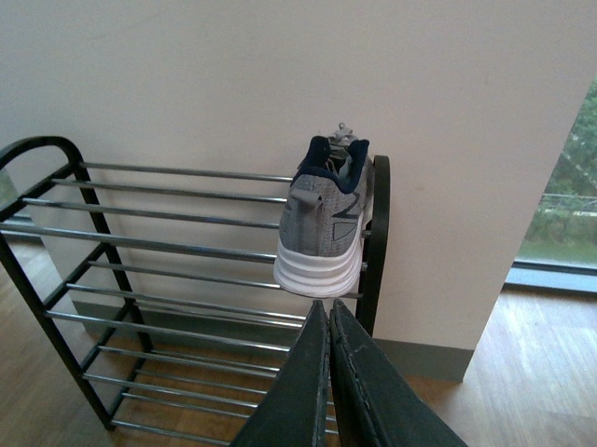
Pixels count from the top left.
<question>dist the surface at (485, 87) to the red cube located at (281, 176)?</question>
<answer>I can't answer that: there isn't a red cube in the photo.</answer>
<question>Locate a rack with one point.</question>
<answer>(378, 242)</answer>
